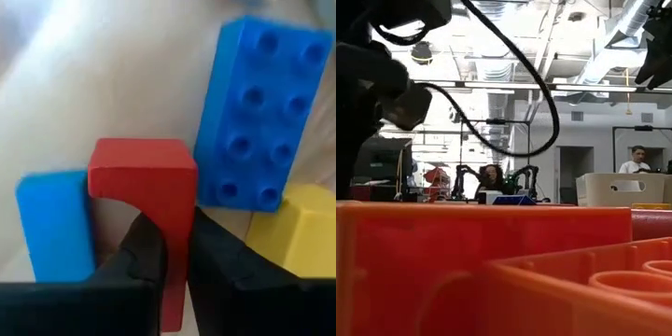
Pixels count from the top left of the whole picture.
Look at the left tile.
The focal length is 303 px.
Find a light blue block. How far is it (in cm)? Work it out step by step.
Pixel: (58, 224)
Opposite edges: (23, 231), (92, 223)
Size in pixels = √((92 − 23)² + (231 − 223)²) = 69 px
Real size ≈ 2.3 cm
Distance = focal length × real size / size in pixels = 303 × 2.3 / 69 = 10.1 cm
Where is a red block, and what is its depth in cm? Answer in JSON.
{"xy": [142, 182], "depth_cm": 8.2}
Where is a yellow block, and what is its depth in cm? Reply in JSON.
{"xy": [309, 228], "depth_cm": 10.7}
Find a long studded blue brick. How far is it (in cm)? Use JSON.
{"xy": [262, 111], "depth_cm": 9.9}
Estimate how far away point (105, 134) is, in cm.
11.5
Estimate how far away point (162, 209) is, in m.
0.085
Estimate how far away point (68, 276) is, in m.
0.108
